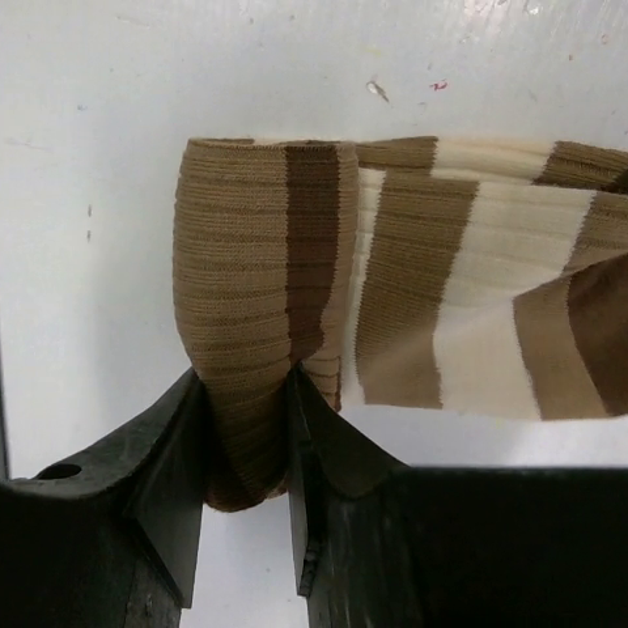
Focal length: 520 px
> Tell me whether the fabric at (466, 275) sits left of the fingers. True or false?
false
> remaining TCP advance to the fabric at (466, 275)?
0.7 cm ahead.
